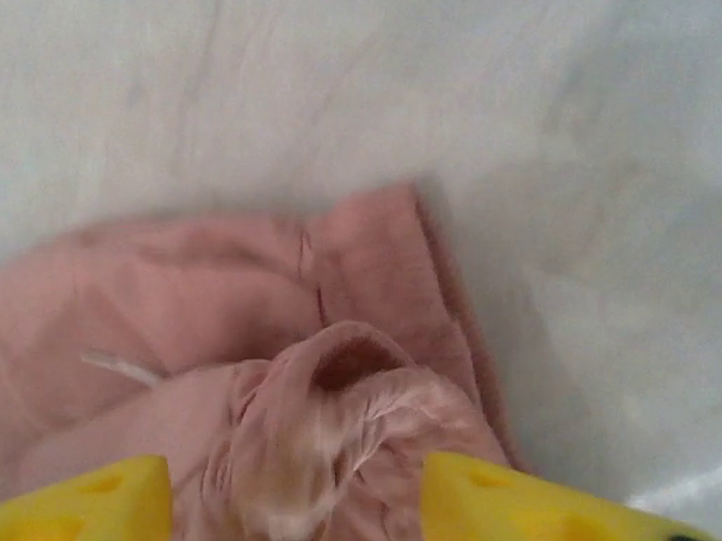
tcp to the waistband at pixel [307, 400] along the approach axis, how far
46 mm
